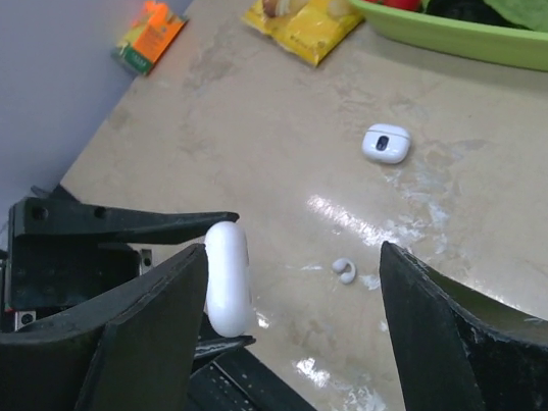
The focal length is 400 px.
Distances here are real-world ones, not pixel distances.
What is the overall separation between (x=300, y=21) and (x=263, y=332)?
1.384 feet

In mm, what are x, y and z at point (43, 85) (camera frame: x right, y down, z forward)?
(-376, -196, 668)

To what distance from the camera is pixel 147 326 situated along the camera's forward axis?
89 millimetres

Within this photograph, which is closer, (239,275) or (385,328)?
(239,275)

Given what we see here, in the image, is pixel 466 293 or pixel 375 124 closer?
pixel 466 293

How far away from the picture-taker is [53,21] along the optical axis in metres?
0.638

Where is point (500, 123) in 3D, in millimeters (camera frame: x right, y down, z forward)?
(249, -90, 425)

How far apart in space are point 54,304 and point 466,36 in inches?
17.40

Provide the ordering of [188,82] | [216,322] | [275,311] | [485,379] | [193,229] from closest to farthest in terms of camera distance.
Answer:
[485,379], [216,322], [193,229], [275,311], [188,82]

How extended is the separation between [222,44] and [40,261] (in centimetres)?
51.9

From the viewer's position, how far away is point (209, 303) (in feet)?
0.743

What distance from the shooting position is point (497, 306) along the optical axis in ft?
0.278

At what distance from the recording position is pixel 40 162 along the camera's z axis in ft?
2.367

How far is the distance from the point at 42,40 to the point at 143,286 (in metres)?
0.688

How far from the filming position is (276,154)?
1.766 feet

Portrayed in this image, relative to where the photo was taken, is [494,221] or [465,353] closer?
[465,353]

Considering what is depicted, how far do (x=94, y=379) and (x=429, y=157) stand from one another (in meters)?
0.440

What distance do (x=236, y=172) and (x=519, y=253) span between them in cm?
35.3

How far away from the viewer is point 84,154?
708 millimetres

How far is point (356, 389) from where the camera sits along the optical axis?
397 millimetres

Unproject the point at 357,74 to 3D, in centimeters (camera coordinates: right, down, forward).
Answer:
(11.1, -17.4, 52.7)

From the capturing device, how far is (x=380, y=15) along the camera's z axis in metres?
0.463

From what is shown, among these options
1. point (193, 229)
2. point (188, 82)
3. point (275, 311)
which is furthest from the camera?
point (188, 82)
